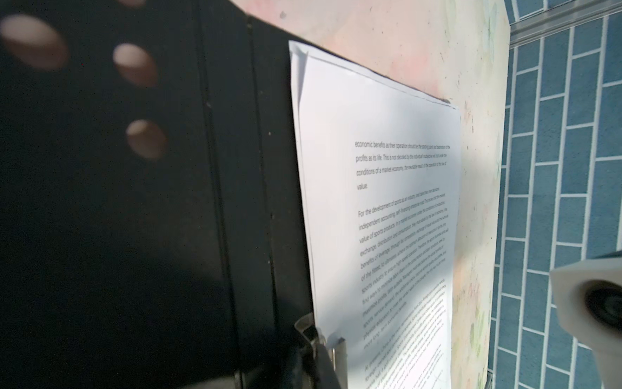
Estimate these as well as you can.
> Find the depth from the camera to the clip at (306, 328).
0.095 meters
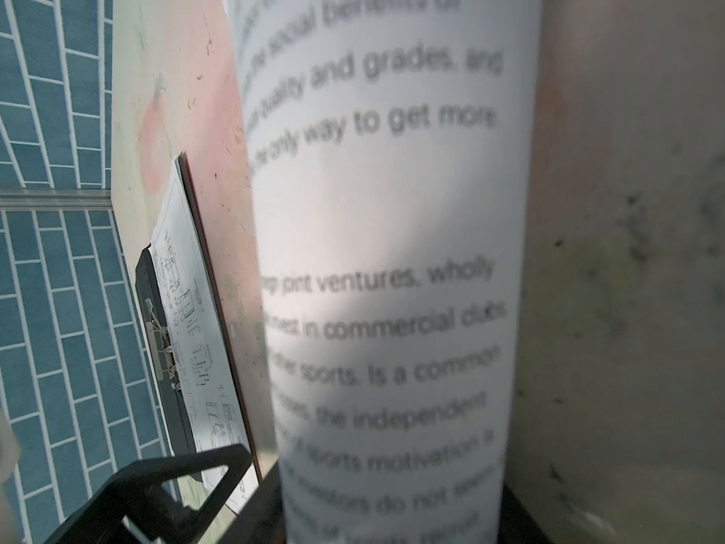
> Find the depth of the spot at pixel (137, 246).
0.523 meters
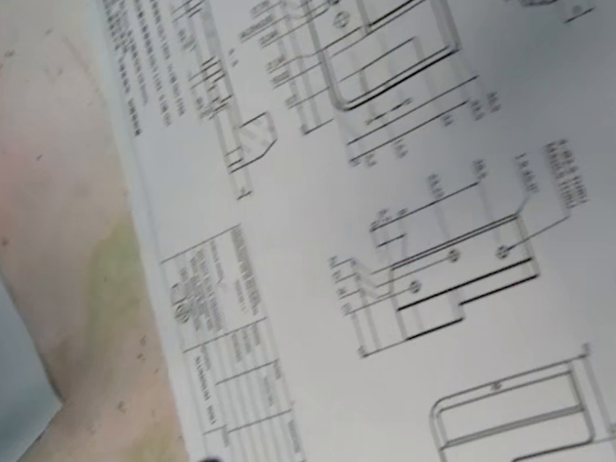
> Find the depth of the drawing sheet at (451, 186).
0.170 meters
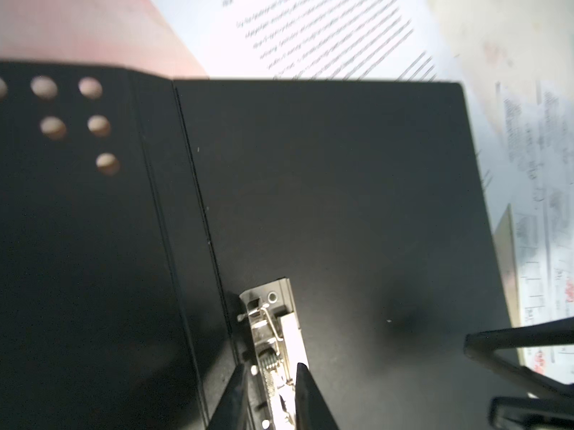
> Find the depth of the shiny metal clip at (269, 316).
0.109 meters
